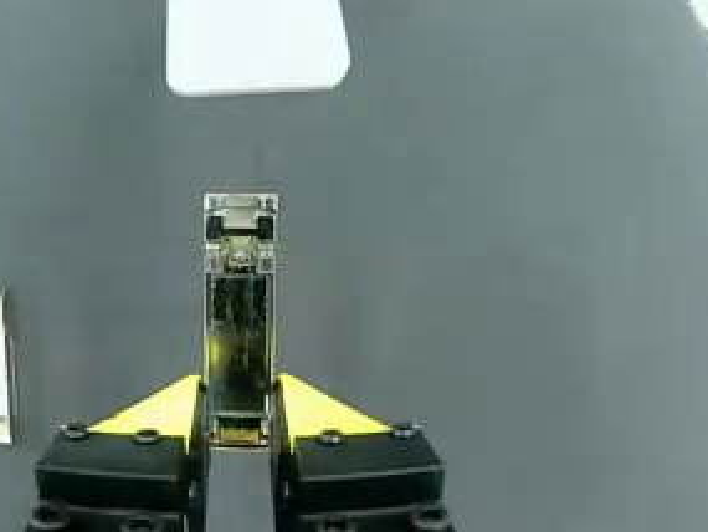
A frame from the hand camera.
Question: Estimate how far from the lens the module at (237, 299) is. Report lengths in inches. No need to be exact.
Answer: 5

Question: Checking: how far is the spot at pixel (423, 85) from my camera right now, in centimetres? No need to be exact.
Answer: 23

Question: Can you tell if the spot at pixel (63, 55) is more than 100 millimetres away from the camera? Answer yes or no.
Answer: Yes

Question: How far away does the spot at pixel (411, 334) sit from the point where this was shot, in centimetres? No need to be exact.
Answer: 20

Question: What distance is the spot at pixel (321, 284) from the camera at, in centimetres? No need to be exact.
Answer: 20

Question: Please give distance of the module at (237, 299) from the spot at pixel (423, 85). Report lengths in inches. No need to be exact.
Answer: 6

